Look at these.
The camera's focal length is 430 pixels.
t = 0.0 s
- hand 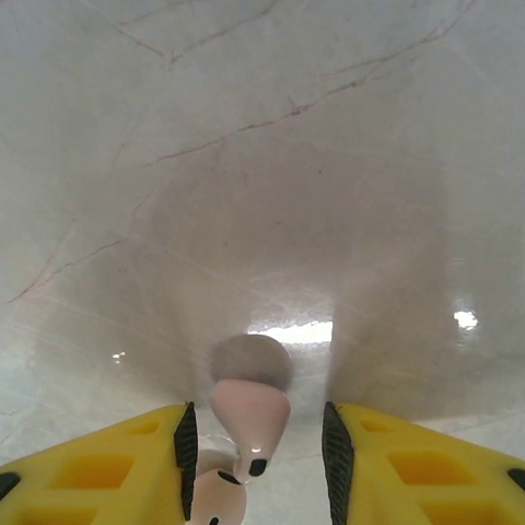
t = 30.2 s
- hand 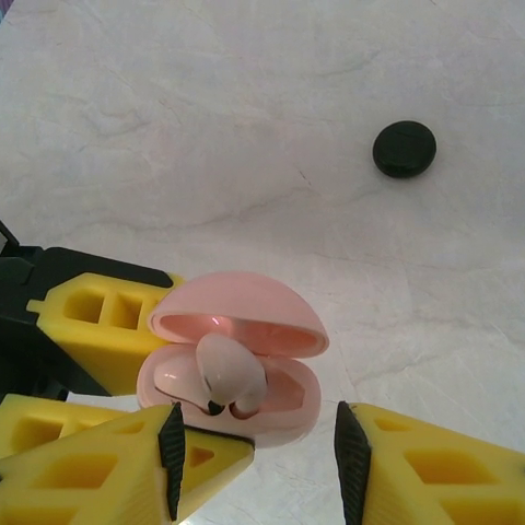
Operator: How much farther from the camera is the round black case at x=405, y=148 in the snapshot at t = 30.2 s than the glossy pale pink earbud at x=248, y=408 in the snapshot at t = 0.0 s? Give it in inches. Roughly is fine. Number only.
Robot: 10
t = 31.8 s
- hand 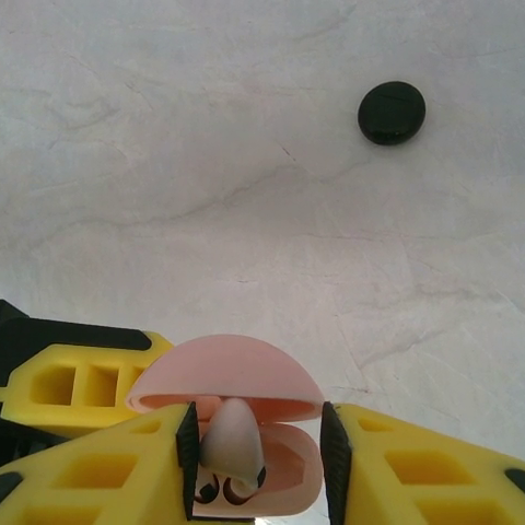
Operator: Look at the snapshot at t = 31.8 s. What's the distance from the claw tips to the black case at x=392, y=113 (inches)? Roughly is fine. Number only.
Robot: 11
